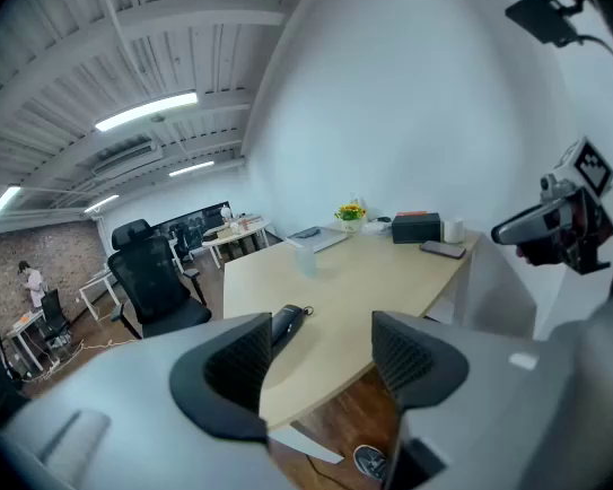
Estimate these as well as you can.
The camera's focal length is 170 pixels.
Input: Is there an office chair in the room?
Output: Yes, there is a black office chair to the left of the table.
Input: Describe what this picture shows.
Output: A gripper's two dark fingers point toward a light wooden table holding a few small items, in an office with white walls, a brick wall and black chairs.
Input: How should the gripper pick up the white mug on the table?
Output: Grip it gently around its sides and keep it upright in case there is liquid inside.
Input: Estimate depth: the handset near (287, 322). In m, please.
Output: I'd estimate 0.4 metres.
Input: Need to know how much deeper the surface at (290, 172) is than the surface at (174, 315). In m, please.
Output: Roughly 1.0 metres farther from the camera.
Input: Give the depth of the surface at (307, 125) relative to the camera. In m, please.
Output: 1.4 metres from the camera.
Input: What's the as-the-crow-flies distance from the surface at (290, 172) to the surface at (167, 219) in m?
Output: About 4.1 metres, straight-line.
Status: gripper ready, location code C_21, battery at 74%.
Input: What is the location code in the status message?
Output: The location code is C_21.
